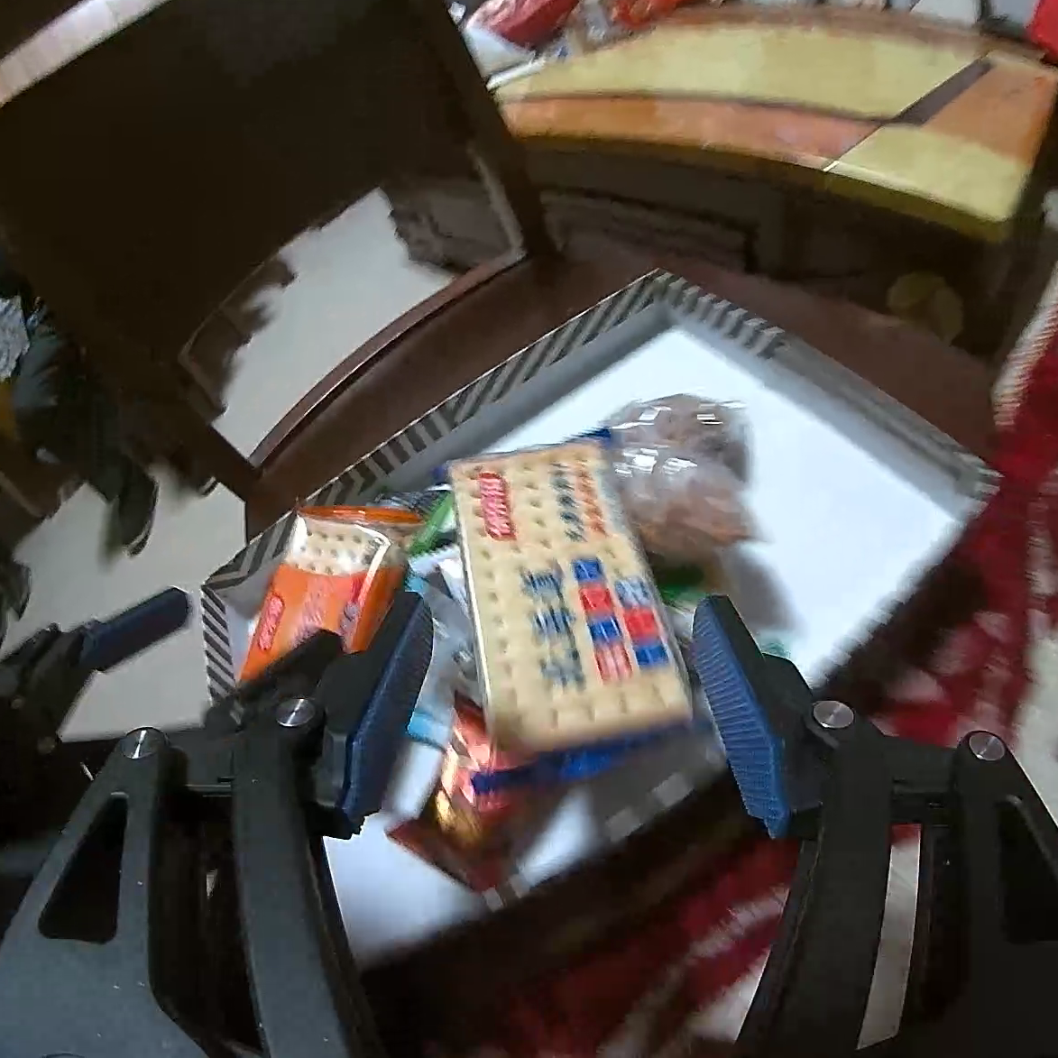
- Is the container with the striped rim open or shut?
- open
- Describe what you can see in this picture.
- Your black and blue gripper is over an open white box with a striped rim that holds packaged snacks, including a pack of crackers, with a dark wooden chair, a colourful table and a red patterned rug around it.
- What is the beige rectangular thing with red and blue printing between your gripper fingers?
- a pack of crackers
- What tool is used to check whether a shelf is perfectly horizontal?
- a spirit level
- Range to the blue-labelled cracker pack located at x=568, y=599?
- 0.16 m
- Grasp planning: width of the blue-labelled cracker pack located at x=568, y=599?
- 0.06 m
